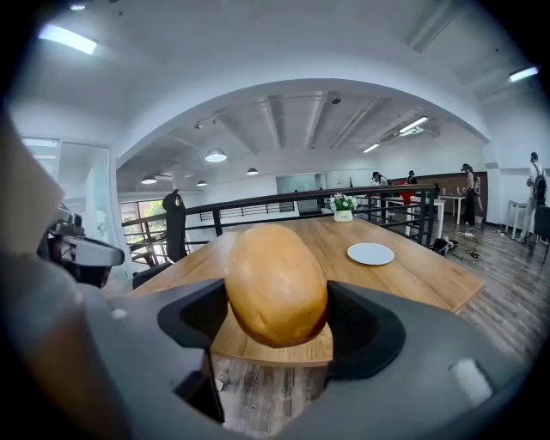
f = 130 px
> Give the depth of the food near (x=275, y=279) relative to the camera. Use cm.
Around 6.3cm
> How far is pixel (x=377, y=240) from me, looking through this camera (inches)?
Around 18.0in
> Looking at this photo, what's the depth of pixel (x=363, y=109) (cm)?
Around 274.8cm
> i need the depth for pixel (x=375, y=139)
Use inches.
Around 159.6in
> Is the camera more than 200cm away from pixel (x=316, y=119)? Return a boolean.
True
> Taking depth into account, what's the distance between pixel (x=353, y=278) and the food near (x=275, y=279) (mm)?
Around 319mm
